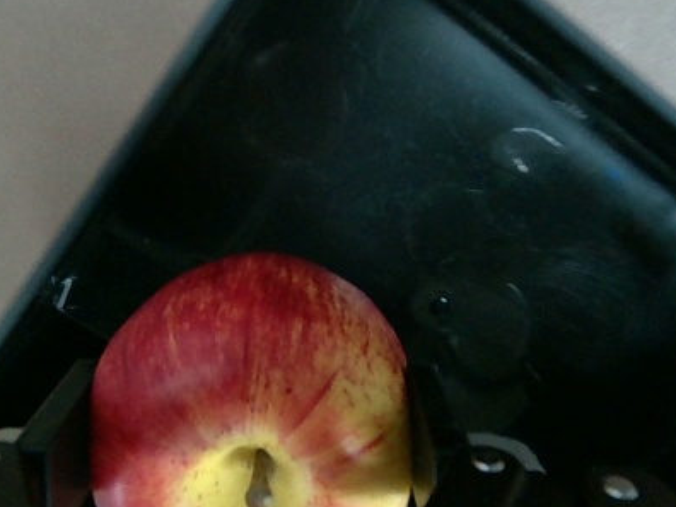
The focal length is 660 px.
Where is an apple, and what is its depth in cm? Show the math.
Position in the image: (253, 403)
Opposite edges: (91, 407), (407, 407)
Size in pixels = 407 − 91 = 316 px
Actual size ≈ 6.5 cm
Depth = focal length × actual size ÷ size in pixels = 660 × 6.5 ÷ 316 = 13.6 cm
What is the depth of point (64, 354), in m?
0.30
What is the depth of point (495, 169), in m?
0.29
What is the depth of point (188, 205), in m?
0.29
